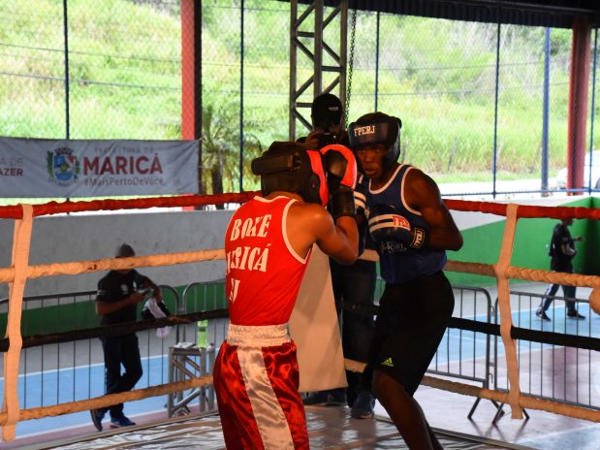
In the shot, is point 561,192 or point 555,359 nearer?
point 555,359

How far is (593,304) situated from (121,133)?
14178mm

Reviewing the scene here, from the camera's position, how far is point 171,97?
17985mm

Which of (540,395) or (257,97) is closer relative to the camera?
(540,395)

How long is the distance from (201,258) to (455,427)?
11.4ft

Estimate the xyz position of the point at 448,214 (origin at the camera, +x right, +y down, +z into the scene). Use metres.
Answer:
(0.58, -0.04, 3.75)

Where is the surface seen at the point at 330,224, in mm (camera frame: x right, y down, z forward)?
(100, -2, 3201)

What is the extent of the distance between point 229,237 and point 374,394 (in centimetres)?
100

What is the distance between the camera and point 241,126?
12787 mm

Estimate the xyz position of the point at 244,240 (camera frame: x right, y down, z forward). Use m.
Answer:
(-0.18, 0.05, 3.22)

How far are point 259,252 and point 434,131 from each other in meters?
18.0

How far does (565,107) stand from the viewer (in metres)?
23.3

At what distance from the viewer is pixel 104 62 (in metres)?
16.7

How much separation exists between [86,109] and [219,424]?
1245 centimetres

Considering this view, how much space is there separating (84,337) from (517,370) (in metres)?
1.91

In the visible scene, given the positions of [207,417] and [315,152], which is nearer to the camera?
[315,152]

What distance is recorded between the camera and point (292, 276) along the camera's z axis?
10.6 feet

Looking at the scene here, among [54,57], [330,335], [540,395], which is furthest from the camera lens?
[54,57]

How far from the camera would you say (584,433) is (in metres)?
6.71

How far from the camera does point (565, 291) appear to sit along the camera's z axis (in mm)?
12813

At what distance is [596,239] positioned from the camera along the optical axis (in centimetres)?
1739

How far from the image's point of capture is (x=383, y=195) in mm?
3824

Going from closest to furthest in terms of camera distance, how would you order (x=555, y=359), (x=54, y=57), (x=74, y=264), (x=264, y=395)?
1. (x=264, y=395)
2. (x=74, y=264)
3. (x=555, y=359)
4. (x=54, y=57)
